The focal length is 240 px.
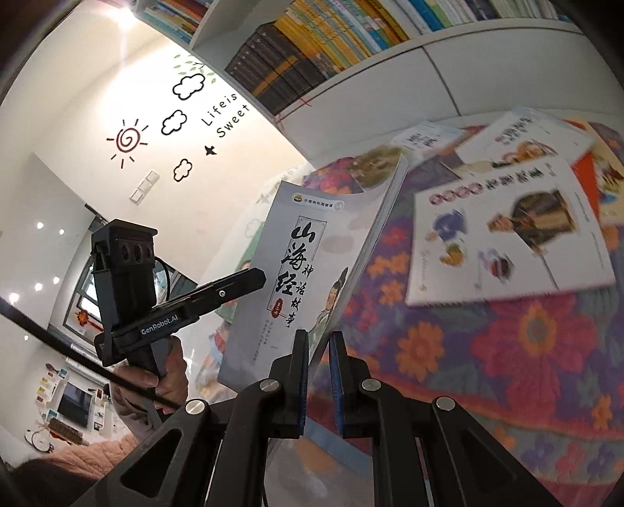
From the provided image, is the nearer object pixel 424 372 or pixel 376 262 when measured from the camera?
pixel 424 372

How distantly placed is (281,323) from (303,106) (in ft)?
1.912

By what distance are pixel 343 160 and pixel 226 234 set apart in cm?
132.3

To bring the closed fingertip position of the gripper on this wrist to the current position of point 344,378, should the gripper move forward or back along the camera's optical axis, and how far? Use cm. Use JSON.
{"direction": "back", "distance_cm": 4.6}

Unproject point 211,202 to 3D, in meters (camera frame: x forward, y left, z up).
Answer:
(1.552, 0.739, 0.527)

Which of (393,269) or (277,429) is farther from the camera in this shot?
(393,269)

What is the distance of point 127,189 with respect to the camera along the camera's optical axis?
3.781 ft

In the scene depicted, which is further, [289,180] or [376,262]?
[289,180]

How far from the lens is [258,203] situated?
81.6cm

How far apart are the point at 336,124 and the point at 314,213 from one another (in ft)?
1.541

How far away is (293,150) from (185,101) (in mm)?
1056

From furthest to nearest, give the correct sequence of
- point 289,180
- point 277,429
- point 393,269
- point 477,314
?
point 289,180 → point 393,269 → point 477,314 → point 277,429

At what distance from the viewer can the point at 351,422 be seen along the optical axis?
66mm

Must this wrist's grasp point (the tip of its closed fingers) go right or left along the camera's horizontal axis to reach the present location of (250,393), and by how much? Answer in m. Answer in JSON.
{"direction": "left", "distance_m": 0.023}

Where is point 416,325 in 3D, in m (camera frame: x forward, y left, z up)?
(0.213, -0.098, -0.047)

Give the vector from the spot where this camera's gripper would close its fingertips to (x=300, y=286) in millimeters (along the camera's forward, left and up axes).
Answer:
(75, 13, 28)

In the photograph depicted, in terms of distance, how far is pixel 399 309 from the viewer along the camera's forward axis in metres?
0.235

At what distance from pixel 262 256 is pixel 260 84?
59.8 centimetres

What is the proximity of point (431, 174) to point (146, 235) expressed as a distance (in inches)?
15.10

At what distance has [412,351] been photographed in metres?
0.201

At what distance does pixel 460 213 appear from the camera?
23.8 centimetres

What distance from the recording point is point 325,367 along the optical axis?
10.01 inches

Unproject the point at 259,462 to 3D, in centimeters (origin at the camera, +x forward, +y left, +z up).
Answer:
(4.9, 1.5, -5.0)

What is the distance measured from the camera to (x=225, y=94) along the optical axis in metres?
1.474

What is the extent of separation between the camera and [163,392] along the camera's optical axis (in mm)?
184

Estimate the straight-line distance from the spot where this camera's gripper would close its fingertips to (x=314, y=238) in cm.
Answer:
10.8

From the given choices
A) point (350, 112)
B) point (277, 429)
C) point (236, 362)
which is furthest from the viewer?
point (350, 112)
